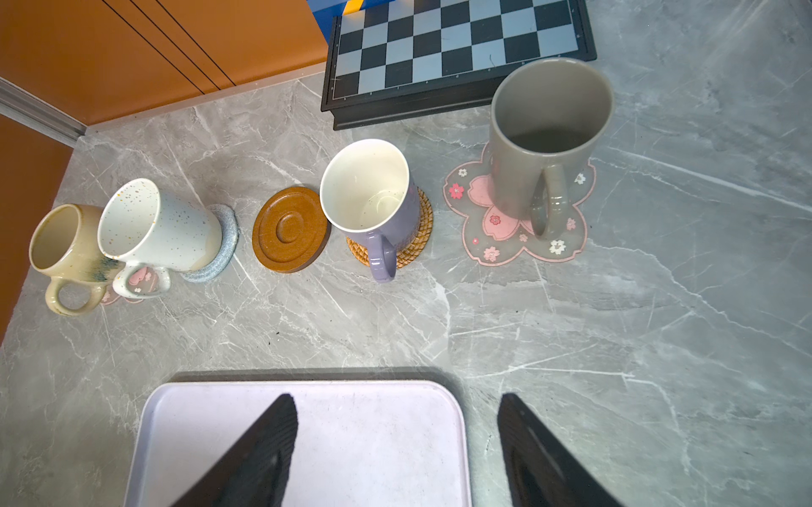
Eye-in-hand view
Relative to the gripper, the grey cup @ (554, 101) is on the right.
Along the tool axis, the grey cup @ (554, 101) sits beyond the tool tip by 8 inches.
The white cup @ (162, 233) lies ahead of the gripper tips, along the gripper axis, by 9 inches.
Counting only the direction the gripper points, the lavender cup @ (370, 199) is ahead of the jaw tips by 10 inches.
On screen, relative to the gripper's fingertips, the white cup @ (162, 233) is higher.
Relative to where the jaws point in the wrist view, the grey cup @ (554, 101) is 3 inches up.
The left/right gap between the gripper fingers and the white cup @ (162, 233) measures 10 inches left.
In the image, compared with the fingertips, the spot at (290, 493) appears lower.
